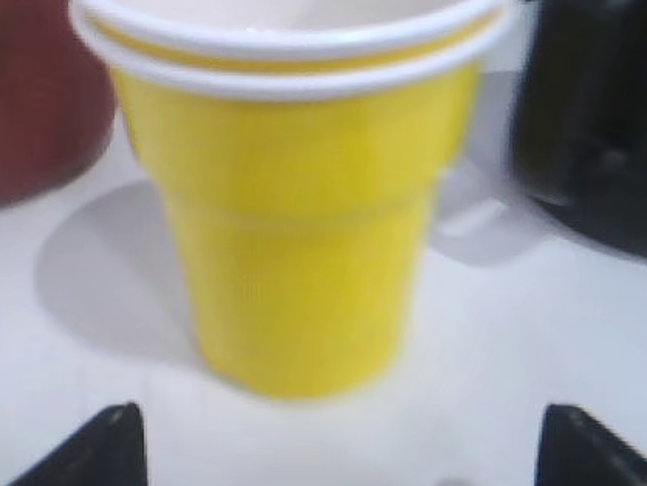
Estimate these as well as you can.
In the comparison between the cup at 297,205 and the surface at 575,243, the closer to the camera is the cup at 297,205.
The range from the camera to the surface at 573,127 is 15.7 cm.
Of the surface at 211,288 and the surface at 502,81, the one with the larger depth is the surface at 502,81.
